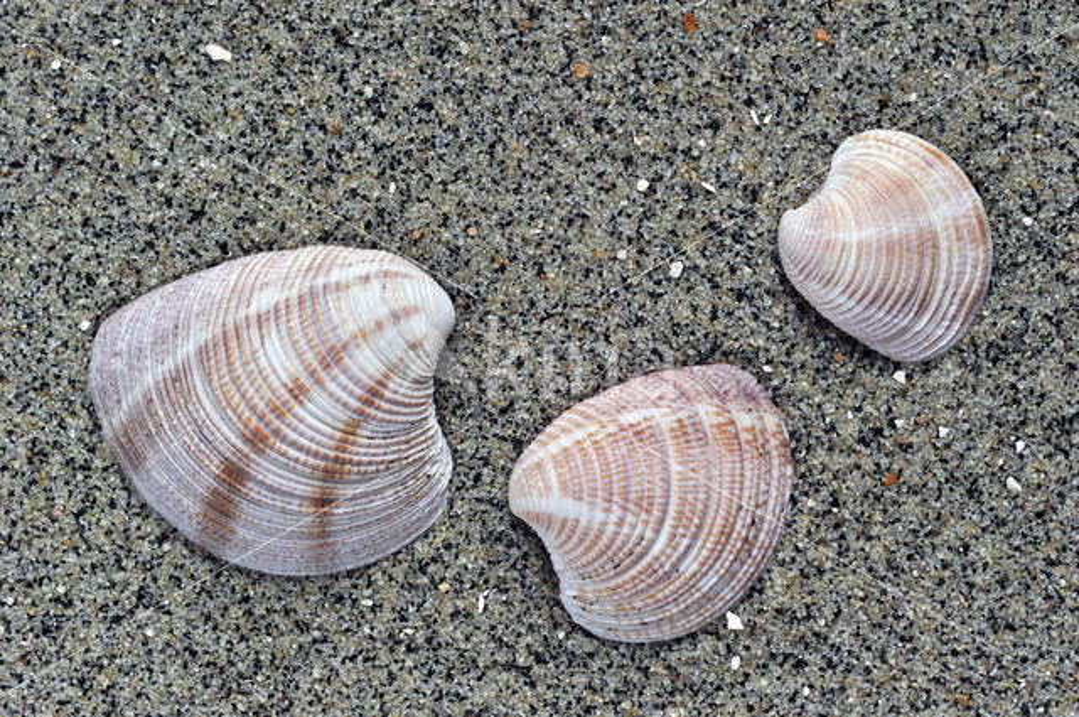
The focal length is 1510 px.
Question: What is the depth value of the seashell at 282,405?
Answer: 12.8 cm

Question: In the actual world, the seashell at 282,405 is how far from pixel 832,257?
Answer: 4.9 cm

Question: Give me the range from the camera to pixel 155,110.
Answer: 13.4 cm

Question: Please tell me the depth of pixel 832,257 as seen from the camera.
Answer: 13.1 cm

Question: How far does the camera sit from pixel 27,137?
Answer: 13.4 cm

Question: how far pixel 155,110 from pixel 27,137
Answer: 1.2 cm

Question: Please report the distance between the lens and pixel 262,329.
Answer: 12.8 cm

